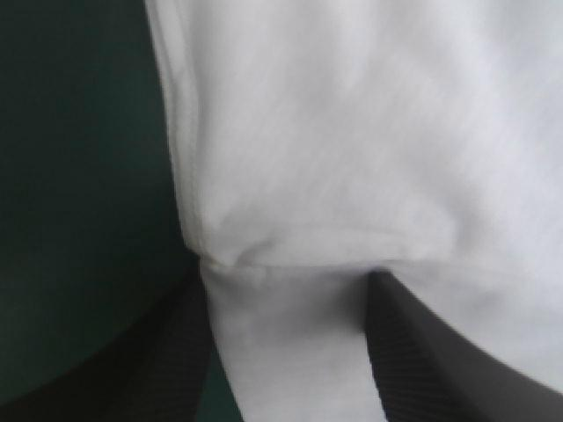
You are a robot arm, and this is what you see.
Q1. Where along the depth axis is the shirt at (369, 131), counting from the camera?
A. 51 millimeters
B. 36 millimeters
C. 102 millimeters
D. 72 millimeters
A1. C.

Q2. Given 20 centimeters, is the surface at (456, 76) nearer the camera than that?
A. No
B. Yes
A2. B.

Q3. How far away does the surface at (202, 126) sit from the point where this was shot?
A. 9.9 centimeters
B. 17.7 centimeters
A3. A.

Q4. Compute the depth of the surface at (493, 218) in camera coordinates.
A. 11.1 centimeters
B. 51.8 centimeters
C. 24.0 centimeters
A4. A.

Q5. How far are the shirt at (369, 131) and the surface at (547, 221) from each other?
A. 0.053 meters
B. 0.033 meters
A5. A.

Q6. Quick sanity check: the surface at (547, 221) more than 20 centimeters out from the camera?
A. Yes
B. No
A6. B.

